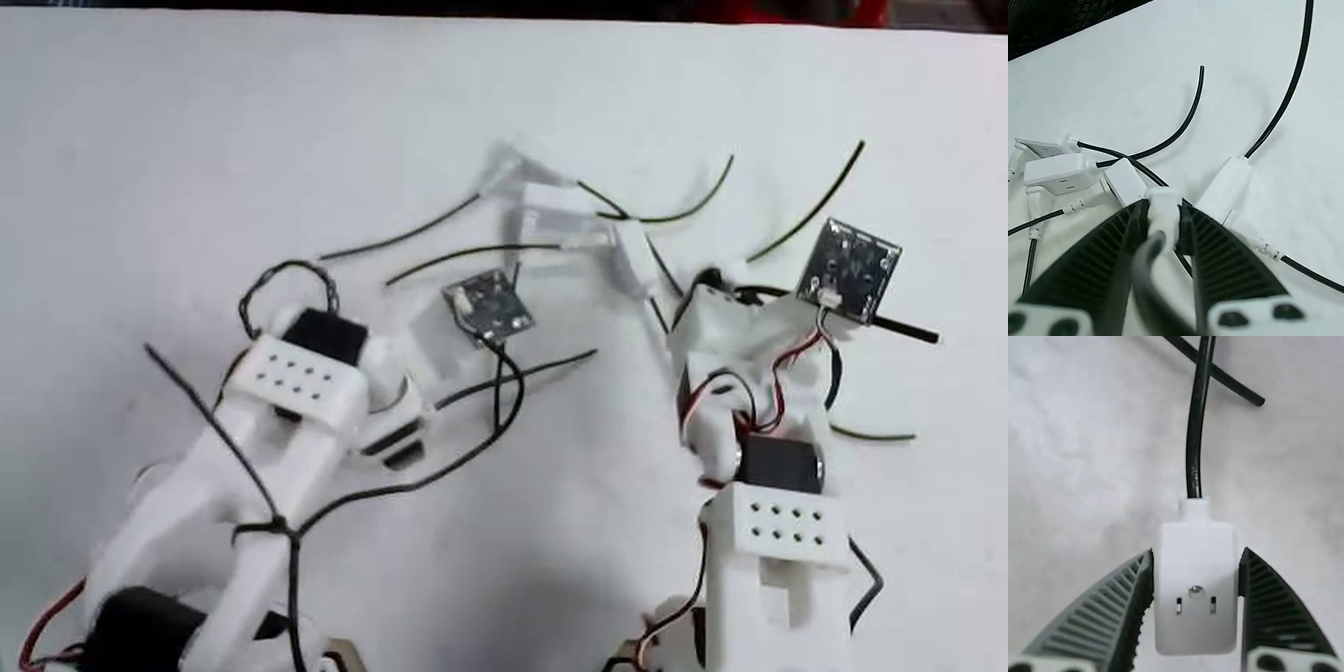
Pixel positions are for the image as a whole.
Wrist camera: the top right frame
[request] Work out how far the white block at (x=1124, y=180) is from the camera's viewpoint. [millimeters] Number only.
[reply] 222
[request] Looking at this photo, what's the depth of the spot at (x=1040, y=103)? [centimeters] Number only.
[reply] 33.4
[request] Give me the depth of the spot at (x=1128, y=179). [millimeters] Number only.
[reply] 222
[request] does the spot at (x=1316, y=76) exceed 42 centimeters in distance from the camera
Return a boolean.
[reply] false
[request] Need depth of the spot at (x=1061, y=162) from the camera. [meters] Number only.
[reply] 0.245
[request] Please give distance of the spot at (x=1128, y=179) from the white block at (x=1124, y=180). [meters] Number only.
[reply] 0.003
